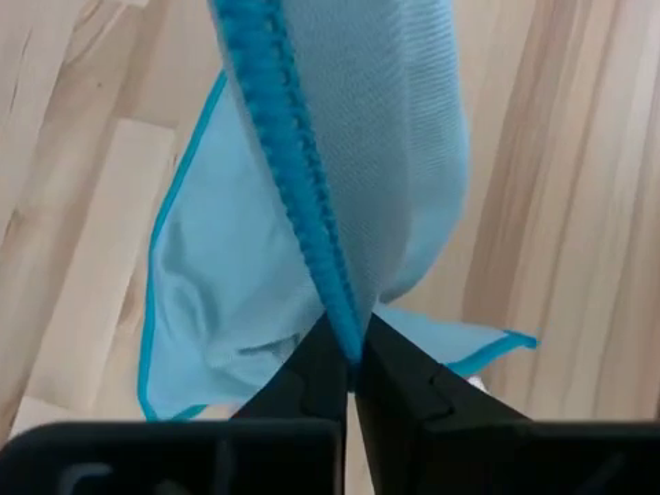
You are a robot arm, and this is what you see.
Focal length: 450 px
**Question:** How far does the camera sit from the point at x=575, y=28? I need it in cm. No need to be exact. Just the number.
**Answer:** 29

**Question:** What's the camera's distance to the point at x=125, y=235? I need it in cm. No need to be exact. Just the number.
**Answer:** 28

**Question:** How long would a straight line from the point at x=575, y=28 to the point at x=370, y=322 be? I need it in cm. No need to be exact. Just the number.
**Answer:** 29

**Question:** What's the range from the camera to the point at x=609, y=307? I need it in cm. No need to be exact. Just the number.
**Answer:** 28

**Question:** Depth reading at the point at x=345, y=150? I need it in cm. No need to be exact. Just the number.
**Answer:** 9

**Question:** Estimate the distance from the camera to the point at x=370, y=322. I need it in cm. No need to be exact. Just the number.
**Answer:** 10

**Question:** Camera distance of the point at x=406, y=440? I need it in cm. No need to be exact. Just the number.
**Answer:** 7

